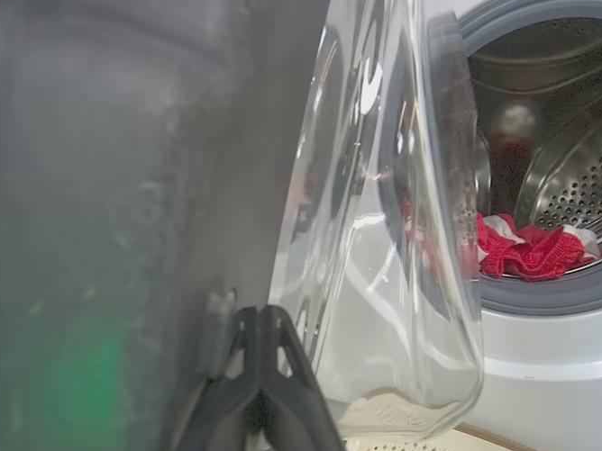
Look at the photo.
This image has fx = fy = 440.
How far is point (x=578, y=149) from where the picture was taken? -> around 0.771 meters
distance from point (x=590, y=67) to point (x=580, y=107)? -> around 0.064 meters
So how far is point (x=558, y=400) from point (x=589, y=268)? -> around 0.163 meters
what depth is point (x=573, y=250) at -> around 0.560 meters
